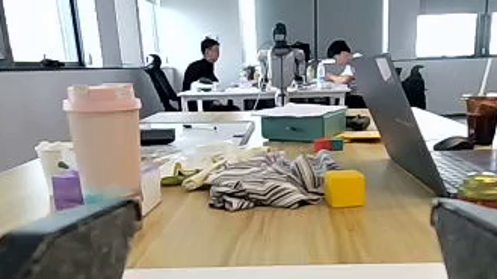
Would a ruler show the cup at (103, 110) as wider than 3 cm?
Options: Yes | No
Yes

Let me know the length of the cup at (103, 110).
Options: 11.3 cm | 6.7 cm | 19.2 cm
11.3 cm

What distance is the laptop at (432, 169) from the camera at?
Options: 14.3 cm | 37.7 cm | 61.1 cm | 23.2 cm
61.1 cm

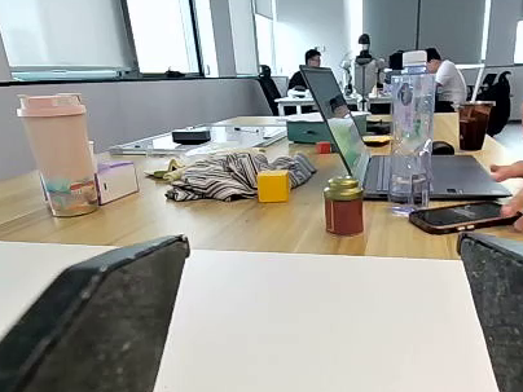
Let me know the length of the pink cup at (55, 119).
Options: 9.8 cm | 33.8 cm | 62.8 cm | 18.2 cm
18.2 cm

What distance is the pink cup at (55, 119) from the camera at?
Options: 218.0 cm | 113.5 cm | 59.1 cm
59.1 cm

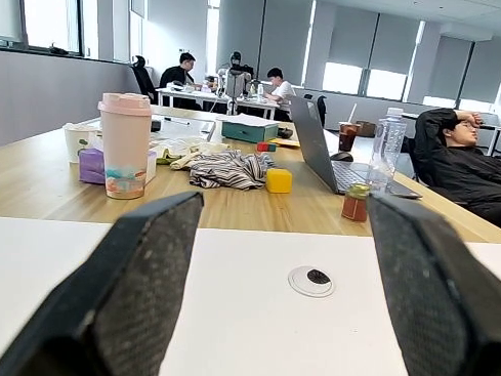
What distance is the pink cup at (125, 111) from the camera at?
Options: 25.0 cm | 49.8 cm | 6.3 cm | 12.6 cm
49.8 cm

